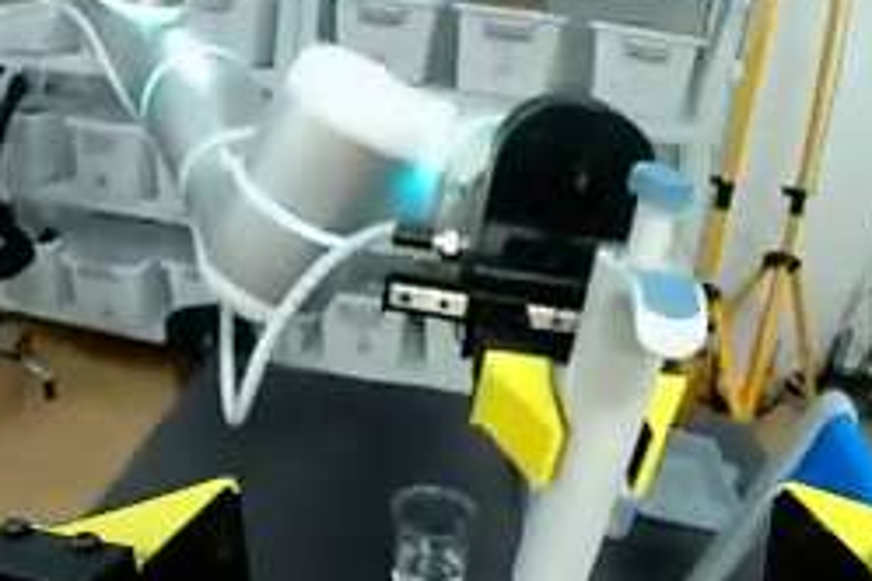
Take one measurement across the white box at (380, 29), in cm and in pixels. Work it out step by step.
Real size ≈ 26.0 cm
Opposite edges: (338, 19), (434, 43)
Size in the image = sqrt((434 - 338)^2 + (43 - 19)^2) = 99 px
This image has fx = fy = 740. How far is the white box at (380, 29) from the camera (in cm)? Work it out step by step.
Depth = focal length * real size / size in the image = 740 * 26.0 / 99 = 194.3 cm
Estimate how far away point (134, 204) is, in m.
2.014
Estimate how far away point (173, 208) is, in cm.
200.5
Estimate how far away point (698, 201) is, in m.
2.361
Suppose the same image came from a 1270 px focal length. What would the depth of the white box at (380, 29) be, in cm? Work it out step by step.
Depth = focal length * real size / size in the image = 1270 * 26.0 / 99 = 333.5 cm
